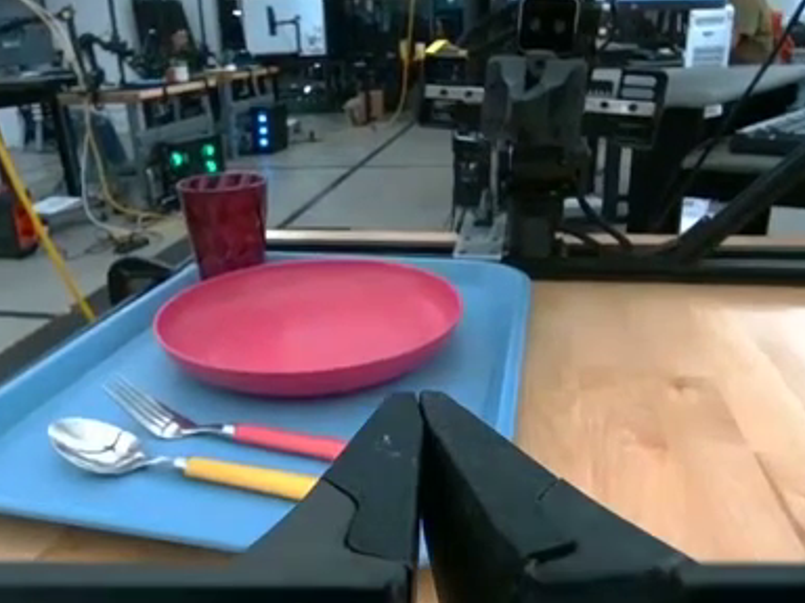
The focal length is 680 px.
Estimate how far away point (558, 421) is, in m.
0.45
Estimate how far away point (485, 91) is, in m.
0.52
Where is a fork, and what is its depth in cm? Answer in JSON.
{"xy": [229, 432], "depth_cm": 44.0}
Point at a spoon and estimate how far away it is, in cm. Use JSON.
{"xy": [99, 447], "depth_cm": 41.3}
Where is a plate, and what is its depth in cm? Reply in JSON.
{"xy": [307, 325], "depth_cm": 60.6}
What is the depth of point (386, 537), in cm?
6.3
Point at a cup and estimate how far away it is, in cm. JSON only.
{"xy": [223, 225], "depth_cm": 65.8}
